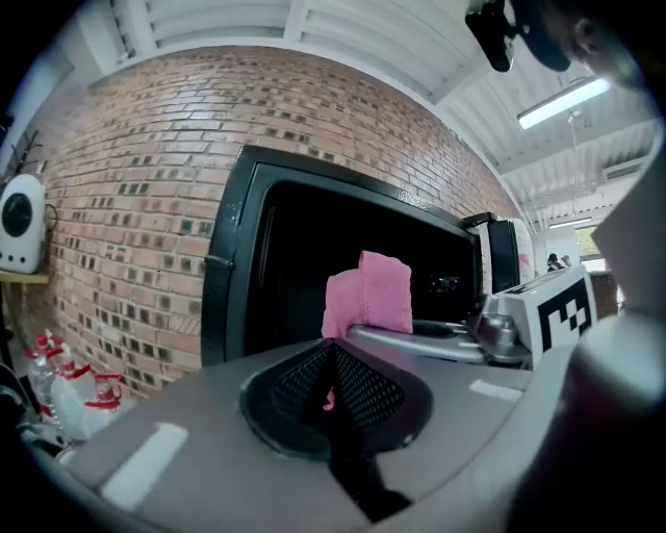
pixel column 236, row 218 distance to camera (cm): 10.8
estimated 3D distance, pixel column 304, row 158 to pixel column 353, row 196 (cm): 5.9
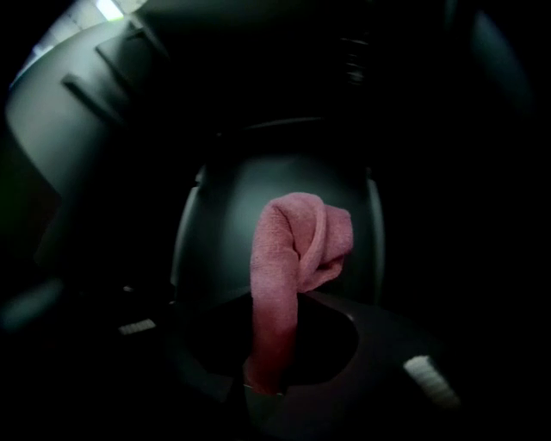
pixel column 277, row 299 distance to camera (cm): 6.8
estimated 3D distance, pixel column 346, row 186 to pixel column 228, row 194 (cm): 15.7
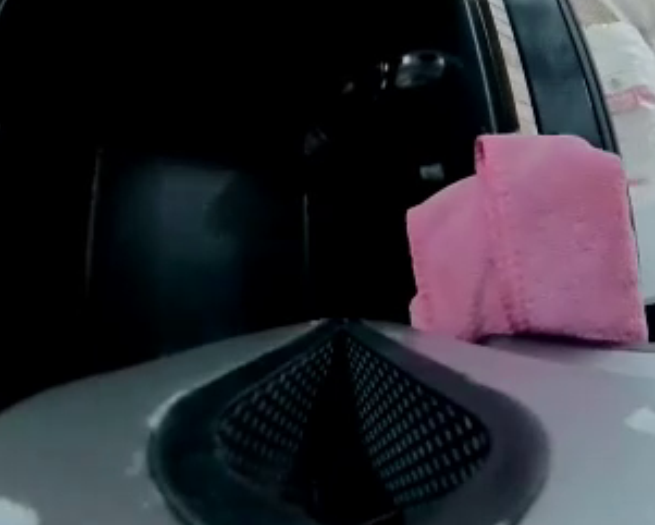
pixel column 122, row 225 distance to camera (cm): 36.5
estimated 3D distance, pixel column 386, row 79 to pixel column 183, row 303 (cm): 34.7
